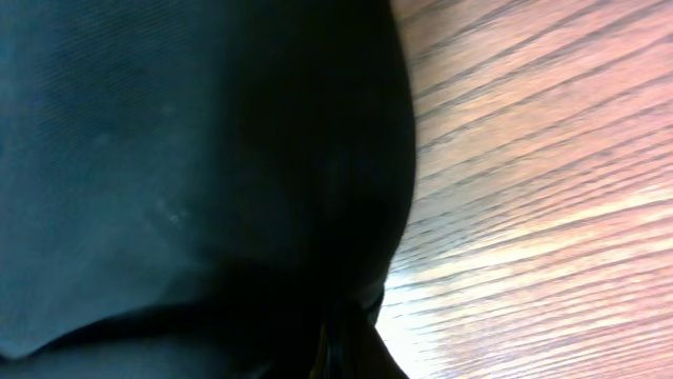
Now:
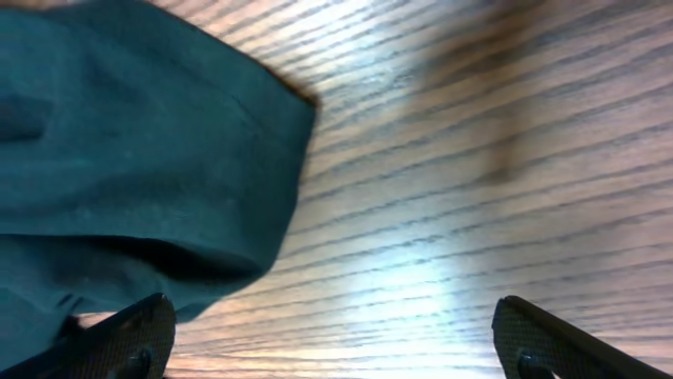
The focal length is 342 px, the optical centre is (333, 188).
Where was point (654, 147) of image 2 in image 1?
[444, 64]
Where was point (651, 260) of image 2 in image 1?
[468, 175]
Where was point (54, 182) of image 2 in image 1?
out of view
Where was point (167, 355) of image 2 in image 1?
on the gripper
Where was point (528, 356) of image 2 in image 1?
on the gripper
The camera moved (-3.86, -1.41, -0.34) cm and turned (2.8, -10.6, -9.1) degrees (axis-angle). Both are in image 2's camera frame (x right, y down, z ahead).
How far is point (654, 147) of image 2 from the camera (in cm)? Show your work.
In image 1: (444, 64)
Lens distortion: small
With the camera's turn undone = (444, 64) rotated by (-2.8, 10.6, 9.1) degrees = (536, 98)
Parallax in x = 536 - 654 = -118 px
Pixels from centre = 536 - 333 = 203 px
Depth = (focal length · move right - pixels from centre · move ahead) / parallax = (342 · (-3.86) - 203 · (-0.34)) / (-118) = (-1320.12 - (-69.02)) / (-118) = -1251.1 / (-118) = 10.6 cm
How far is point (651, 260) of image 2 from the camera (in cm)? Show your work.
In image 1: (468, 175)
Lens distortion: small
With the camera's turn undone = (468, 175) rotated by (-2.8, 10.6, 9.1) degrees = (547, 220)
Parallax in x = 547 - 651 = -104 px
Pixels from centre = 547 - 333 = 214 px
Depth = (focal length · move right - pixels from centre · move ahead) / parallax = (342 · (-3.86) - 214 · (-0.34)) / (-104) = (-1320.12 - (-72.76)) / (-104) = -1247.36 / (-104) = 12.0 cm
